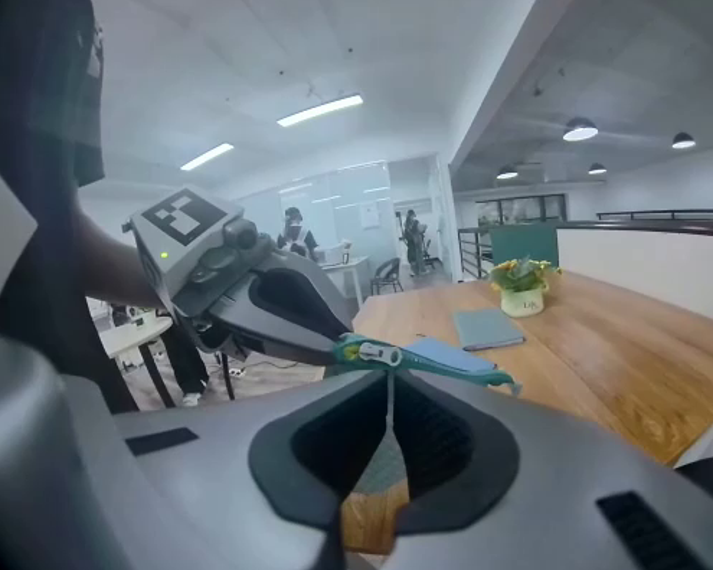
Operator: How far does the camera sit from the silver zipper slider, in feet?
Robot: 0.4
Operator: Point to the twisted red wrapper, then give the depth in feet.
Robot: Can't see any twisted red wrapper
